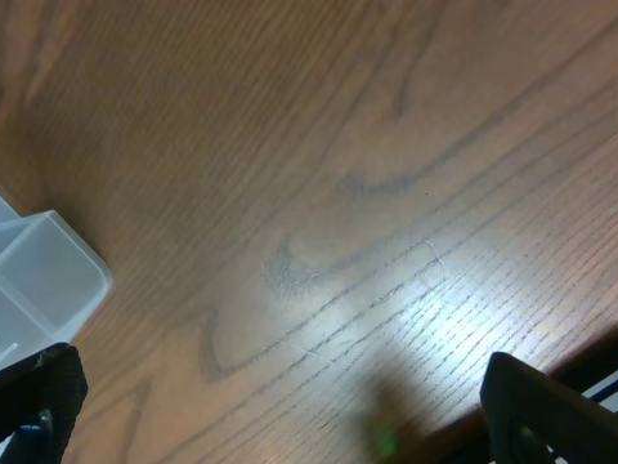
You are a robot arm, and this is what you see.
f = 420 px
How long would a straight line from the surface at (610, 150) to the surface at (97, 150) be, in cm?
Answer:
About 30.7 centimeters.
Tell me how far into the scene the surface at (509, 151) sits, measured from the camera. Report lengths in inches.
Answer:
About 9.9 inches.
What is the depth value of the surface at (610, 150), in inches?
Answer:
About 9.8 inches.
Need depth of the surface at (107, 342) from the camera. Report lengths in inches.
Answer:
About 12.0 inches.
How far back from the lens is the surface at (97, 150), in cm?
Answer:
About 25.8 centimeters.
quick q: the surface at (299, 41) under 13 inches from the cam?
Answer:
Yep.
